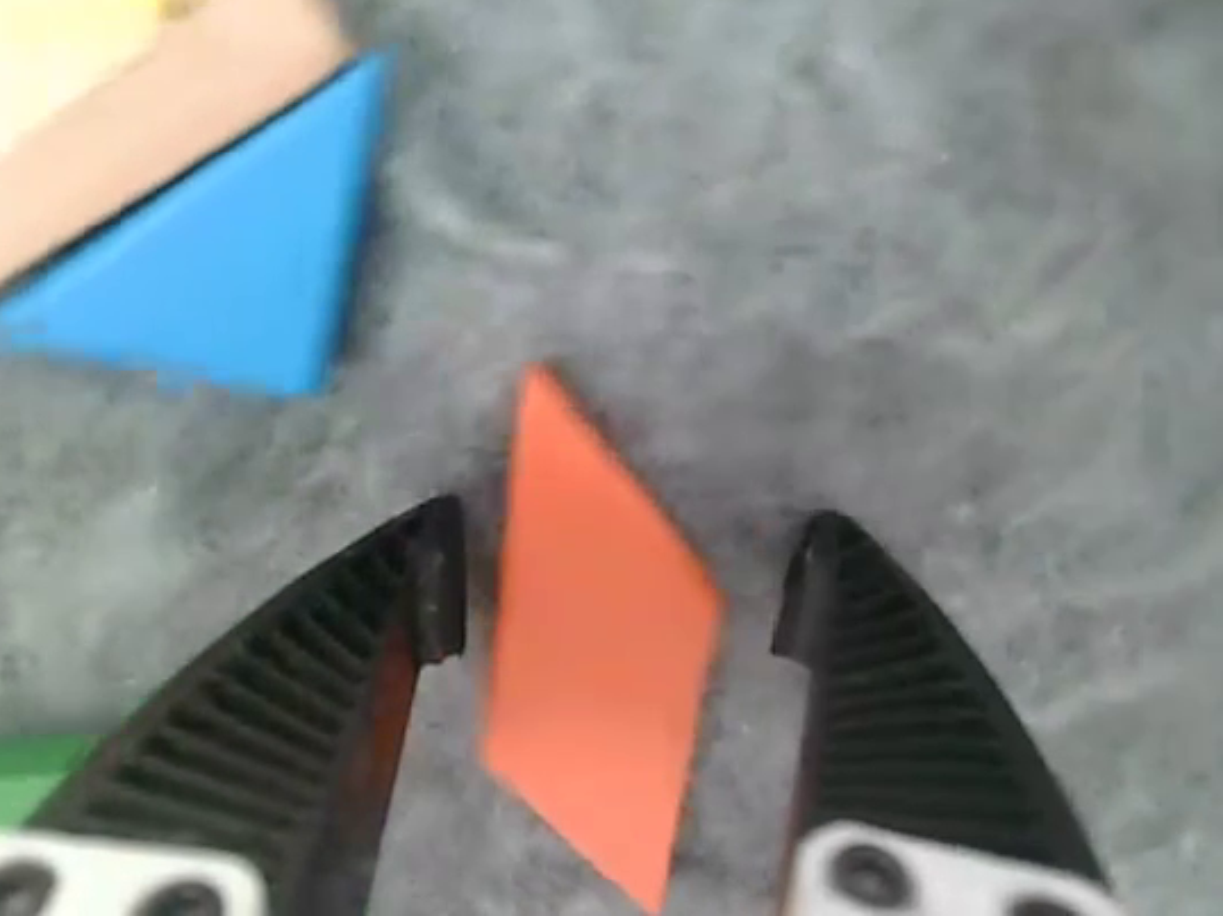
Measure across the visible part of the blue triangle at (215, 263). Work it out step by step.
True size: about 2.4 cm
Edge pixels: (165, 187), (300, 392)
Apparent size = sqrt((300 - 165)^2 + (392 - 187)^2) = 245 px
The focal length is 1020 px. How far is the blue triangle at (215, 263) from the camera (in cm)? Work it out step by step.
Distance from the camera = focal length * true size / apparent size = 1020 * 2.4 / 245 = 10.0 cm
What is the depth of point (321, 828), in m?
0.08
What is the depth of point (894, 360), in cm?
11.7
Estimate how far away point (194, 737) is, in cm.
8.6
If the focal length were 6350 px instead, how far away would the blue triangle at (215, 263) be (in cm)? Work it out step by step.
Distance from the camera = focal length * true size / apparent size = 6350 * 2.4 / 245 = 62.2 cm
